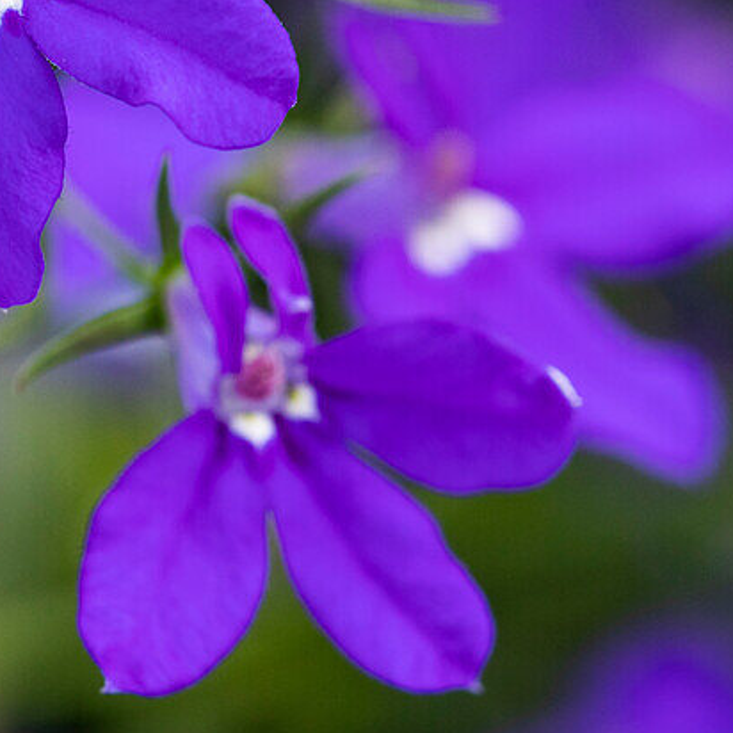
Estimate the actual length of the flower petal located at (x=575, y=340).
around 1.2 centimeters

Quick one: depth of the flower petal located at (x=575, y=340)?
around 9.6 centimeters

